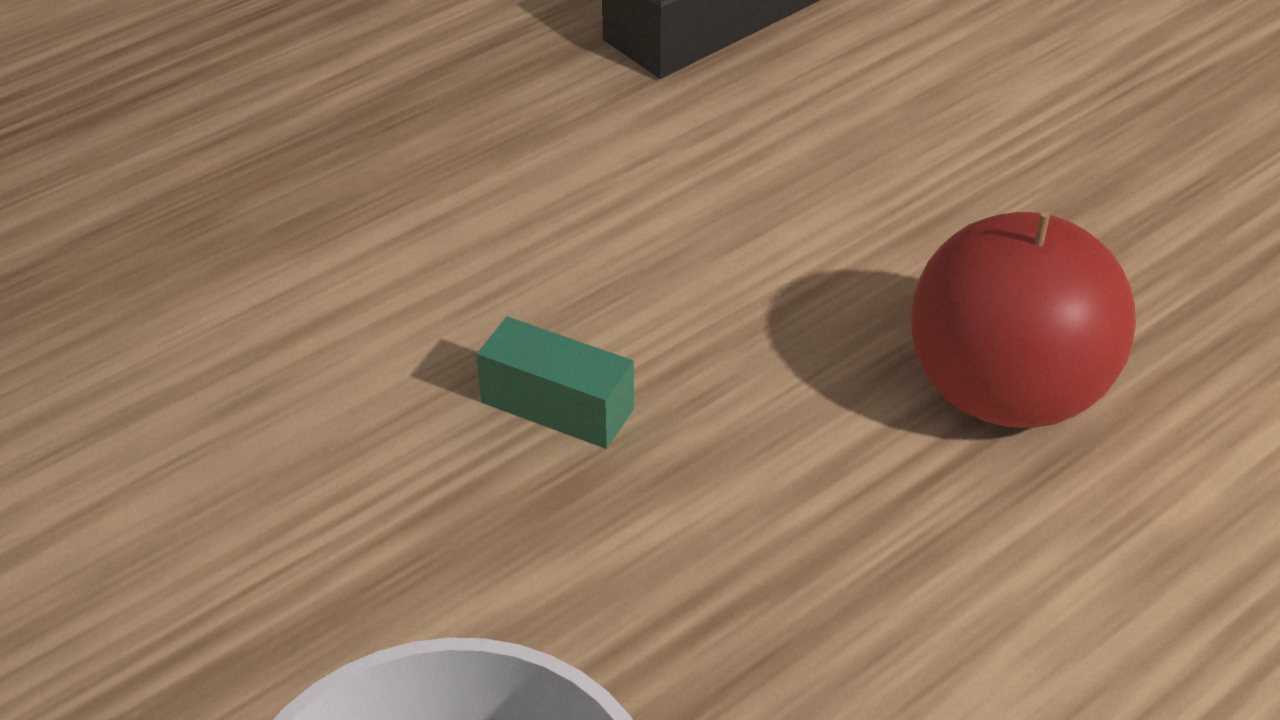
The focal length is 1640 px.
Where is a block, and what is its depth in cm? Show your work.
Position in the image: (556, 381)
Edge pixels: (476, 353), (633, 409)
Size in the image = √((633 − 476)² + (409 − 353)²) = 167 px
True size ≈ 4.8 cm
Distance = focal length × true size ÷ size in the image = 1640 × 4.8 ÷ 167 = 47.1 cm
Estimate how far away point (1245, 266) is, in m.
0.520
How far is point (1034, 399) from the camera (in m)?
0.440
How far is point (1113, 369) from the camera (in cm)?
44.4
